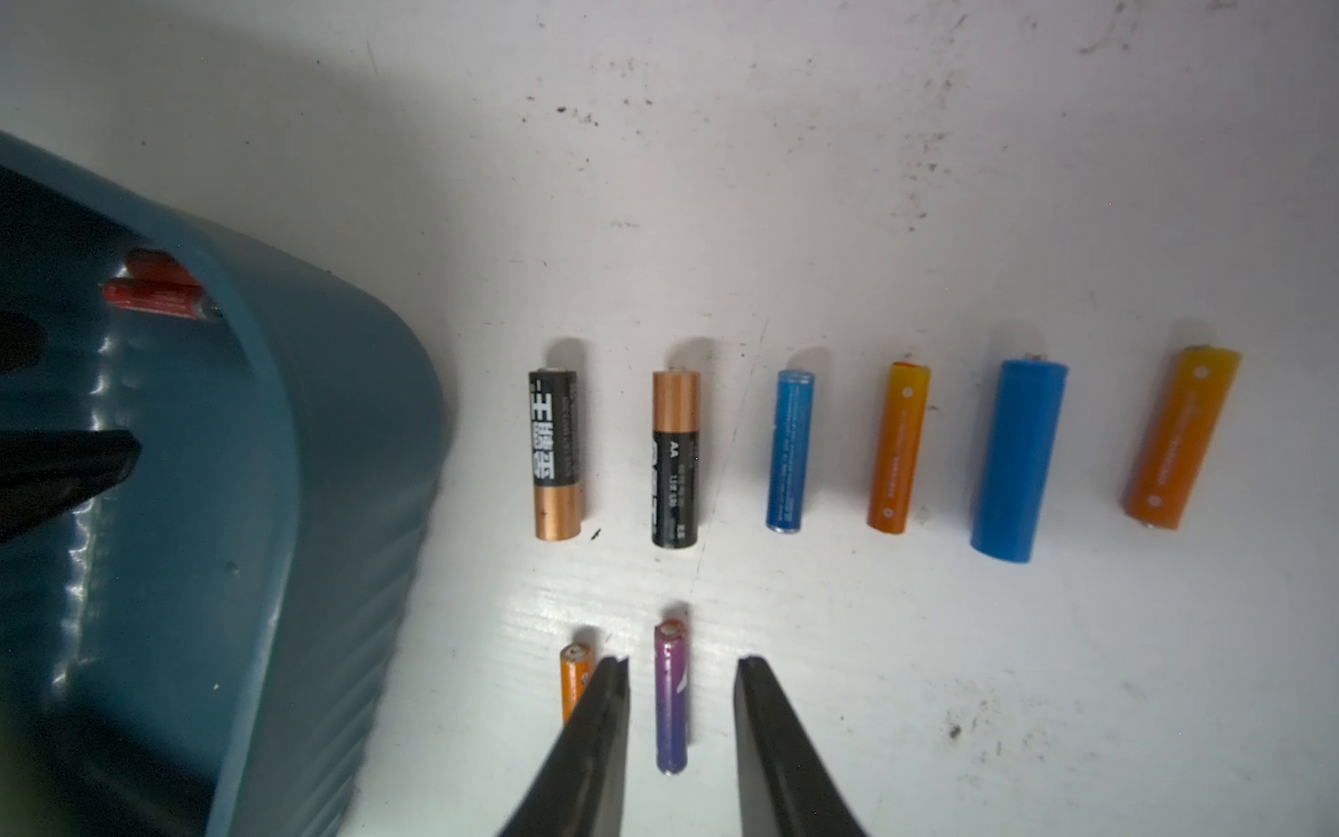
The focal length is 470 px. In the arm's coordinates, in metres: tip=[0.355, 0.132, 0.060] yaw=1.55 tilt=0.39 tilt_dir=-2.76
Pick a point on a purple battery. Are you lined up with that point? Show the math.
Purple battery: pixel (671, 632)
Where the gripper would land: (700, 570)
Gap right in the image ~ -0.009 m
Gap up in the image ~ -0.018 m
Image right, in the arm's axes = (cos(yaw), sin(yaw)) = (cos(1.55), sin(1.55)) = (0.021, 1.000)
Image up, in the arm's axes = (-sin(yaw), cos(yaw)) = (-1.000, 0.021)
Move = gap right * image right + gap up * image up = -0.009 * (0.021, 1.000) + (-0.018) * (-1.000, 0.021) = (0.018, -0.009) m
New position = tip + move = (0.355, 0.132) + (0.018, -0.009) = (0.373, 0.123) m
Length of the move = sqrt(0.018**2 + (-0.009)**2) = 0.02012 m
Lined up (within 0.02 m)? 0.02012 >= 0.02, so no
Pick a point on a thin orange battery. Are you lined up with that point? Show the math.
Thin orange battery: pixel (574, 658)
Where the gripper would land: (700, 570)
Gap right in the image ~ -0.039 m
Gap up in the image ~ -0.027 m
Image right, in the arm's axes = (cos(yaw), sin(yaw)) = (cos(1.55), sin(1.55)) = (0.021, 1.000)
Image up, in the arm's axes = (-sin(yaw), cos(yaw)) = (-1.000, 0.021)
Move = gap right * image right + gap up * image up = -0.039 * (0.021, 1.000) + (-0.027) * (-1.000, 0.021) = (0.026, -0.040) m
New position = tip + move = (0.355, 0.132) + (0.026, -0.040) = (0.381, 0.092) m
Length of the move = sqrt(0.026**2 + (-0.040)**2) = 0.048 m
Lined up (within 0.02 m)? 0.048 >= 0.02, so no
